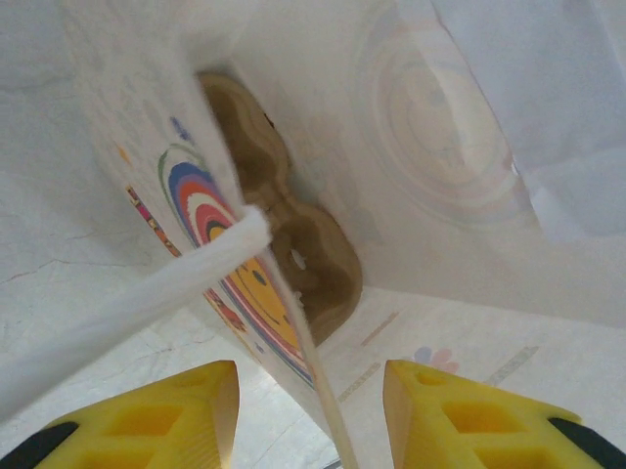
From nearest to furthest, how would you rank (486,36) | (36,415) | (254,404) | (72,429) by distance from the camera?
(72,429) → (486,36) → (36,415) → (254,404)

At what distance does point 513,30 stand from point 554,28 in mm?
12

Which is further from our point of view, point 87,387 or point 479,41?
point 87,387

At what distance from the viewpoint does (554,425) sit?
2.39 inches

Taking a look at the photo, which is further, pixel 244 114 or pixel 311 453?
pixel 311 453

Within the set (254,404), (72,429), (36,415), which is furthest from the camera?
(254,404)

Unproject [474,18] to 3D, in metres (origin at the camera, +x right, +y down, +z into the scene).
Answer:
(0.057, -0.074, 0.128)

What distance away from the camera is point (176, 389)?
75mm

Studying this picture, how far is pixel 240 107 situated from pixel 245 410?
0.240 meters

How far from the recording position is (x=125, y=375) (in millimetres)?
277

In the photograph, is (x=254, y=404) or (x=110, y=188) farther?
(x=254, y=404)

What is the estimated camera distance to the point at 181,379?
0.079m

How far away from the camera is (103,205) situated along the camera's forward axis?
0.275m

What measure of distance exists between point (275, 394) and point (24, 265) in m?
0.211

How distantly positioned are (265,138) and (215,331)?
157 millimetres

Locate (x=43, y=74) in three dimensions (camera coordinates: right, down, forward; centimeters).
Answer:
(-18.1, -11.1, 26.1)

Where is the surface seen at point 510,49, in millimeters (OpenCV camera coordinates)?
(68, -62, 127)

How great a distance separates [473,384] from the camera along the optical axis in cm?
7.5

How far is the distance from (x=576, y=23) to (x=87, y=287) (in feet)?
0.978

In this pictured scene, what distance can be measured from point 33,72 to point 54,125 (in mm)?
37

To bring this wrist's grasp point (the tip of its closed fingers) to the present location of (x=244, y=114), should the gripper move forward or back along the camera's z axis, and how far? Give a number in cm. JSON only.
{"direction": "forward", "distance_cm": 18.4}

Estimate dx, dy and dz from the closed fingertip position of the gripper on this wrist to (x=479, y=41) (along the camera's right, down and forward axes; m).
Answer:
(0.059, -0.103, 0.040)

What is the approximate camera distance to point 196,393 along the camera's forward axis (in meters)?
0.073

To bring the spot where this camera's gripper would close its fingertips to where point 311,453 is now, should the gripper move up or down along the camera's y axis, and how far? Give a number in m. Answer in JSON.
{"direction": "down", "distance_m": 0.159}

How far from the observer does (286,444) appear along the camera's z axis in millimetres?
329

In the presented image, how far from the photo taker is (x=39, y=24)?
0.261 m

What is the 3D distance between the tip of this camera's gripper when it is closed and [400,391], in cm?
2.4
